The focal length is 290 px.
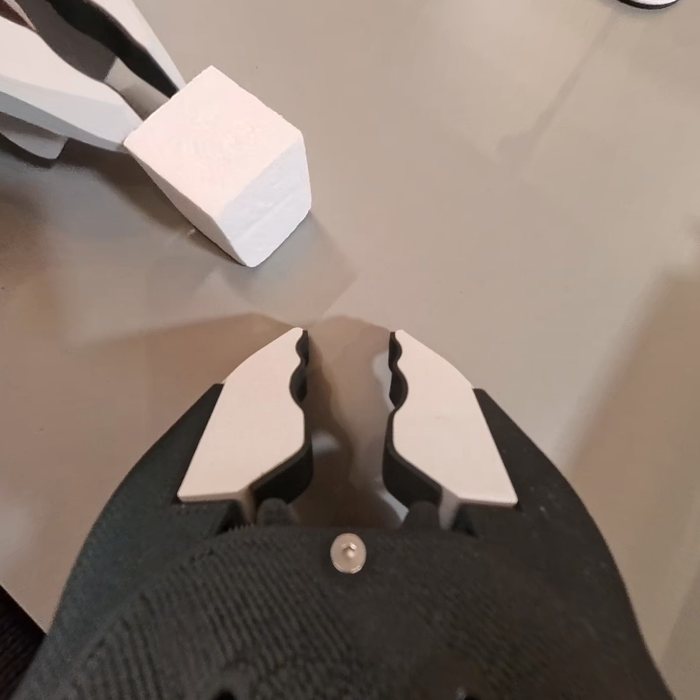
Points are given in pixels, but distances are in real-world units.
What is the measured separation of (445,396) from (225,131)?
127 millimetres

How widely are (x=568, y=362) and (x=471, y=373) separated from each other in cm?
5.0

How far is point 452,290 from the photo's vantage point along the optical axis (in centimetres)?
15.5

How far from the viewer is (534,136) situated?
6.81 inches

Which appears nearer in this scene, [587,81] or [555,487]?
[555,487]

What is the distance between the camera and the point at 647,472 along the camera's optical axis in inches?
5.44

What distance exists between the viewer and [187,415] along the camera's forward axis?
0.269ft

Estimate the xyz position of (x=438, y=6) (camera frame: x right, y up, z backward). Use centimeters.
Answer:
(5.8, 22.3, -19.0)

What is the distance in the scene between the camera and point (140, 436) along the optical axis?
13.8cm

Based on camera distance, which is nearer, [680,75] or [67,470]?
[67,470]

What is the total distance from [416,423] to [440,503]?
0.84 inches

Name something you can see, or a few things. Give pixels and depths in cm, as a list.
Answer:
- cube (227, 170): 11.0 cm

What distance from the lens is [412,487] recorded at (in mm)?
71

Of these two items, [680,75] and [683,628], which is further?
[680,75]

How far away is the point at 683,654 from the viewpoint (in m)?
0.124

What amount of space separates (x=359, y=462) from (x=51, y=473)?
141 millimetres

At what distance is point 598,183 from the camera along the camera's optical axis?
0.168 meters

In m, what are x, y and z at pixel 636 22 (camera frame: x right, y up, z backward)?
(0.185, 0.212, -0.190)
